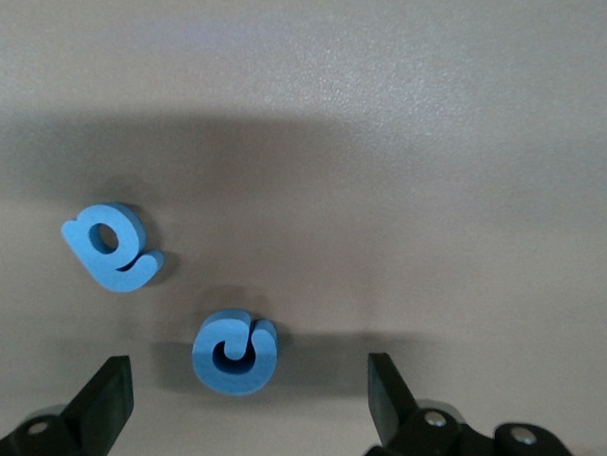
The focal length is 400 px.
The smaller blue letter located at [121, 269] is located 63 mm from the end effector's fingertips.
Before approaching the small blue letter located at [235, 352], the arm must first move 5 mm to the left and 11 mm up.
